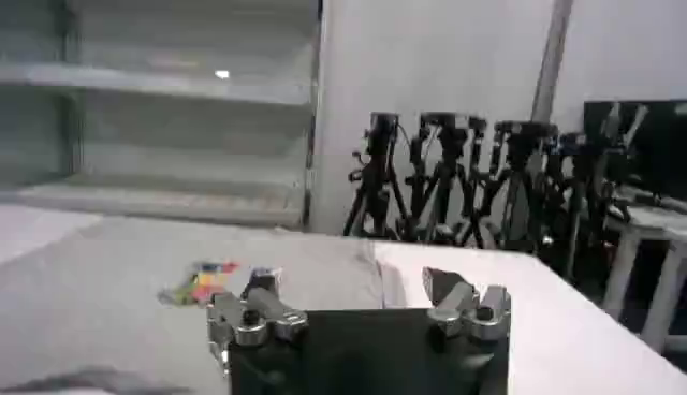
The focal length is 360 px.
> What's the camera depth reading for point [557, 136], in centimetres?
116.3 cm
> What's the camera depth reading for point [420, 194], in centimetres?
127.5 cm
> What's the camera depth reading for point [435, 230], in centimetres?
132.3 cm
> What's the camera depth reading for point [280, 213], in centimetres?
111.9 cm
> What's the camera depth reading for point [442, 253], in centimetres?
70.6 cm
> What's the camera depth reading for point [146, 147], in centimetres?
141.6 cm
